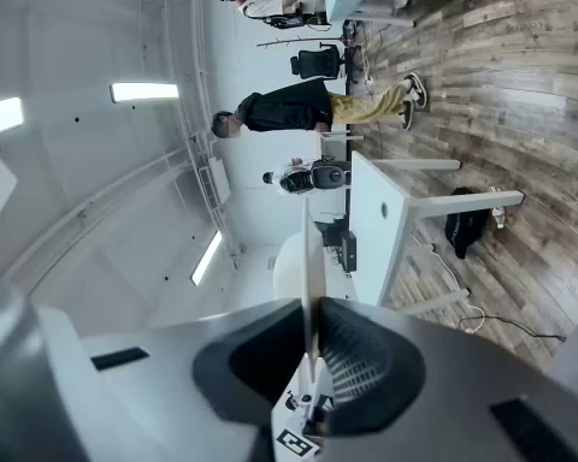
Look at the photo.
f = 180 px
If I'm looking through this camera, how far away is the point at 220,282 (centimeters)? around 410.5 cm
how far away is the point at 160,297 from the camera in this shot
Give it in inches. around 99.2 in
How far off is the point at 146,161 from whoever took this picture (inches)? around 96.1 in
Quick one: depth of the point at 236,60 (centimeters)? around 258.6 cm
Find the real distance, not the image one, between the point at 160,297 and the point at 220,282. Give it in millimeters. around 1644 mm
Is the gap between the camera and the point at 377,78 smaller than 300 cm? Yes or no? yes
